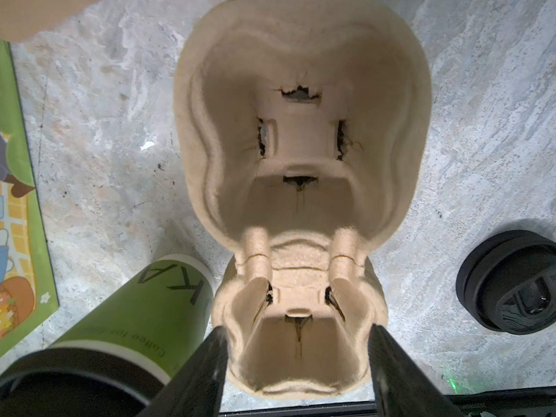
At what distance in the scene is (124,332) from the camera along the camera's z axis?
0.13 metres

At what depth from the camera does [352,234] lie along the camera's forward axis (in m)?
0.12

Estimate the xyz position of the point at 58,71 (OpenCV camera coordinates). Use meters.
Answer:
(-0.147, -0.087, 0.171)

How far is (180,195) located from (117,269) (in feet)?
0.30

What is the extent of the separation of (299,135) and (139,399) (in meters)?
0.14

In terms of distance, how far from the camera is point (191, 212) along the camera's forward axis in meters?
0.20

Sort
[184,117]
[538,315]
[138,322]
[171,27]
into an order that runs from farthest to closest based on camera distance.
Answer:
[538,315] > [171,27] > [138,322] > [184,117]

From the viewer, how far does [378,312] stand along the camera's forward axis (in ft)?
0.43

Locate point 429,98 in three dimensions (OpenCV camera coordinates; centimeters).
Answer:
(6.0, -4.1, 8.8)

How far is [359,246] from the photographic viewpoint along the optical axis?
0.386ft

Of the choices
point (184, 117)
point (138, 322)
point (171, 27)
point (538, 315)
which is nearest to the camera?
point (184, 117)

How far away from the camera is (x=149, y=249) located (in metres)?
0.21

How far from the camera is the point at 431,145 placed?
0.17m

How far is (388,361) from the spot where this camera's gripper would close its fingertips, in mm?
38

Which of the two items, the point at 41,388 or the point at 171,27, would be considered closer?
the point at 41,388

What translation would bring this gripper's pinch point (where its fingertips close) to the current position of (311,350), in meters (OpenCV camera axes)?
(0.018, 0.051, 0.081)

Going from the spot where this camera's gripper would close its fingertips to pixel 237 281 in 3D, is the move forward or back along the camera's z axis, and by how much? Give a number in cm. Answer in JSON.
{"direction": "forward", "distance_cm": 3.6}

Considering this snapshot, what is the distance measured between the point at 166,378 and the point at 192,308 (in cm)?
5.1

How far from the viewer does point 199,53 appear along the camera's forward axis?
3.54 inches

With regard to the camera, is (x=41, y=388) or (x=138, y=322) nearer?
(x=41, y=388)

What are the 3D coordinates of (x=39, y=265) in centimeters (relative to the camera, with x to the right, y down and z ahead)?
(-19.8, 4.4, 21.5)

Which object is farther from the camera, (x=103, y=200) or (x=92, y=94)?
(x=103, y=200)

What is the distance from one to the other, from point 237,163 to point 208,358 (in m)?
0.08

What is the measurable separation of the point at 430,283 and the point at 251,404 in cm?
23.7

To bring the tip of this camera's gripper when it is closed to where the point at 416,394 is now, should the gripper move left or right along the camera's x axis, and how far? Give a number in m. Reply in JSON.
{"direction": "right", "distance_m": 0.026}

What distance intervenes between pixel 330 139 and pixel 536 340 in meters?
0.31

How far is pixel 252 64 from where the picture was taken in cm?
10.3
